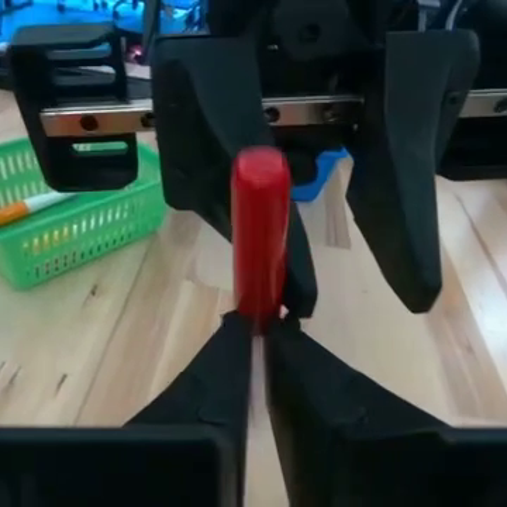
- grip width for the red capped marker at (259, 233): 1.1 centimeters.
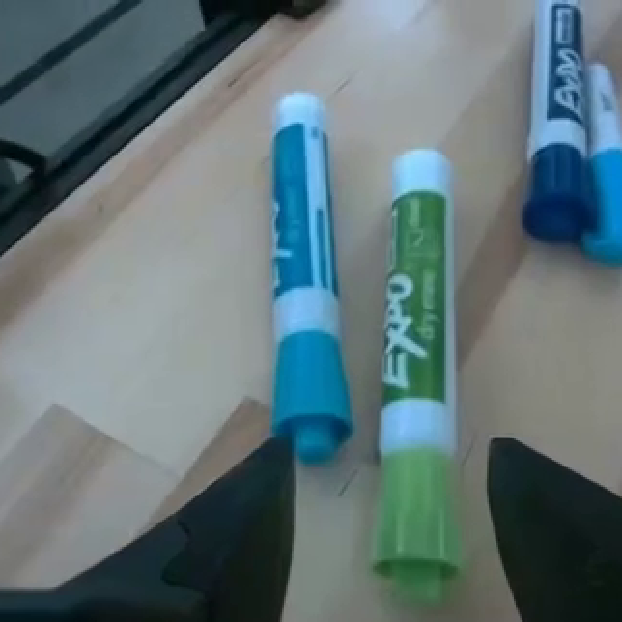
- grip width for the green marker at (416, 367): 1.6 centimeters.
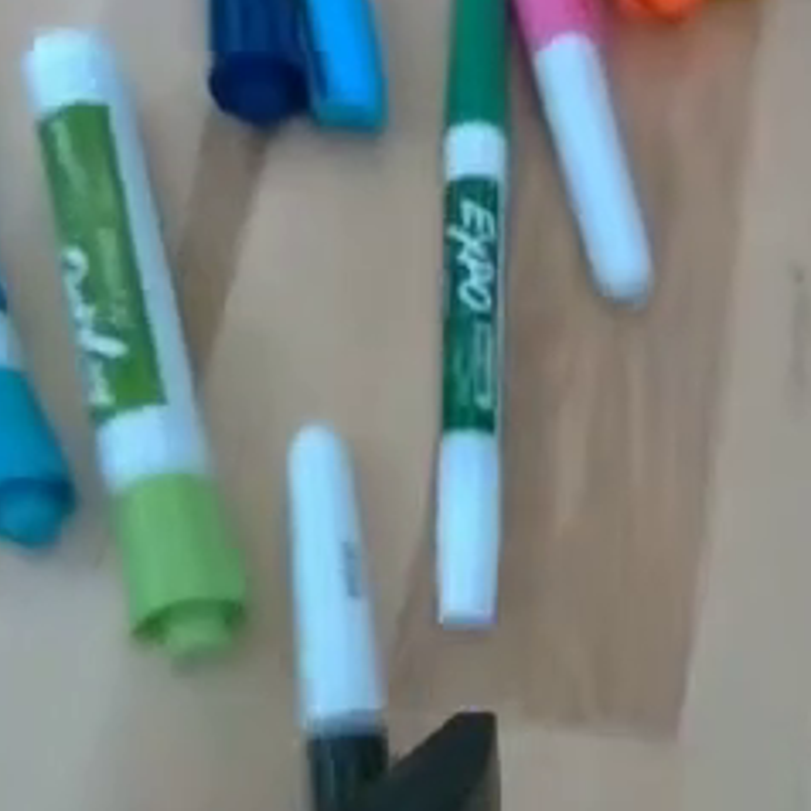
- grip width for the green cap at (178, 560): 1.6 centimeters.
